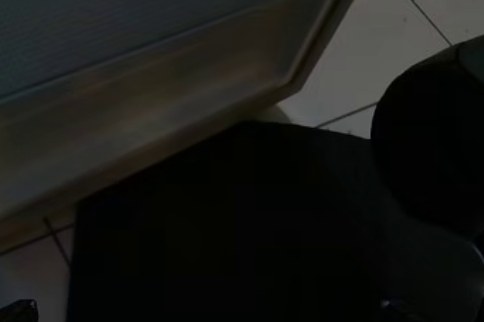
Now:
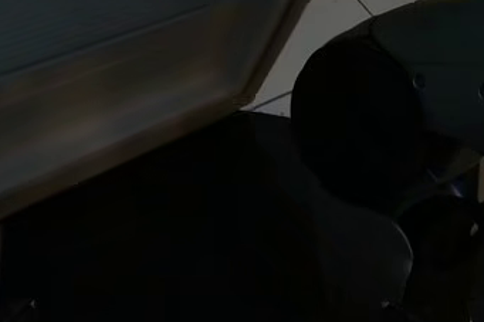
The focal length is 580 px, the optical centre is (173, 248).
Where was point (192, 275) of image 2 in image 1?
[254, 287]
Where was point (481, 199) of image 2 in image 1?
out of view
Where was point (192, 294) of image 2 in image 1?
[254, 305]
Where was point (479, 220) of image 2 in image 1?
out of view
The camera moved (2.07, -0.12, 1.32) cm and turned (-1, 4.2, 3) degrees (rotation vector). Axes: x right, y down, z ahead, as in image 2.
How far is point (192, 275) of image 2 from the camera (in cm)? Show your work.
Same point in image 1: (254, 287)
Lens distortion: small
With the camera's turn undone = (254, 287) rotated by (1, -4.2, -3) degrees = (213, 273)
Disparity in x = 213 - 192 = 21 px
Pixels from centre = 213 - 173 = 40 px
Depth = (focal length × move right - pixels from centre × move ahead) / disparity = (580 × 2.07 - 40 × 1.32) / 21 = (1200.6 - 52.8) / 21 = 1147.8 / 21 = 54.7 cm
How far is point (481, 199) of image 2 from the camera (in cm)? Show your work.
Same point in image 1: out of view, so can't triangulate
Estimated depth ≈ 32.3 cm
